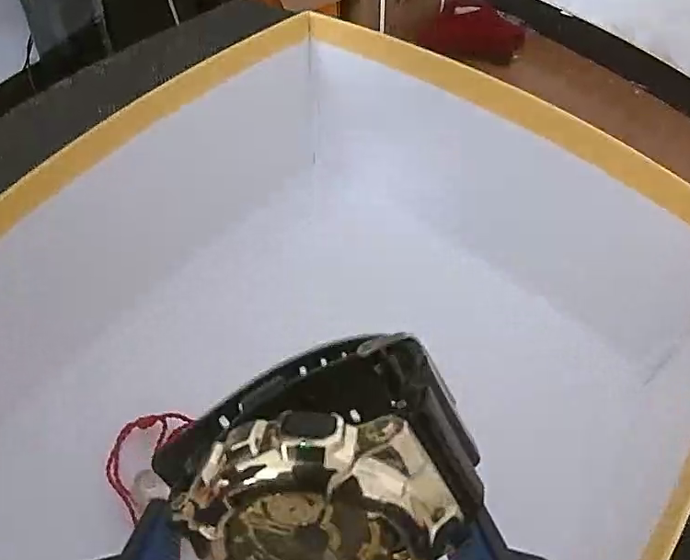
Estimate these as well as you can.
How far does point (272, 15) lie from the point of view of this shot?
That's 506mm.
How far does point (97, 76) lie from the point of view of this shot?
That's 437mm.
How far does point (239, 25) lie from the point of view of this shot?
That's 489mm.
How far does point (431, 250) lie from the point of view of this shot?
That's 307mm.
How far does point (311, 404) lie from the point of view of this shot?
That's 98mm.
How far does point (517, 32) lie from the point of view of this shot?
That's 1323mm.
